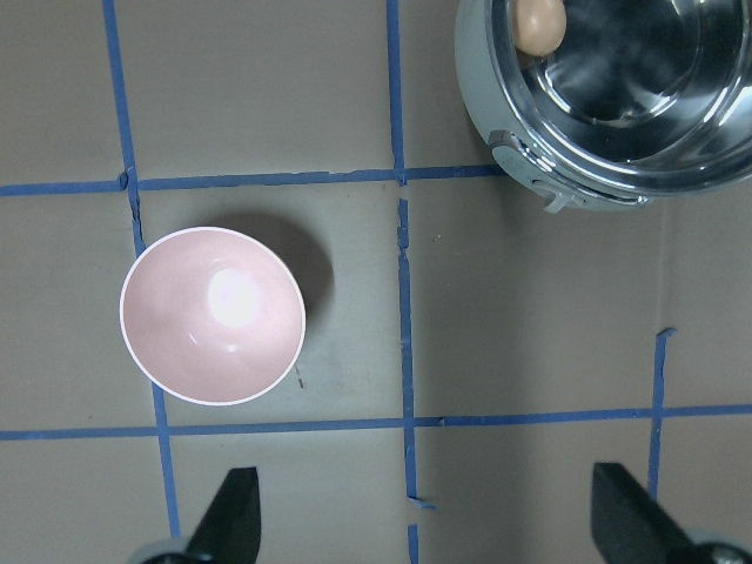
In a straight line, how far is the egg from the fingertips? Give it in mm. Answer in JSON. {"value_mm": 349}
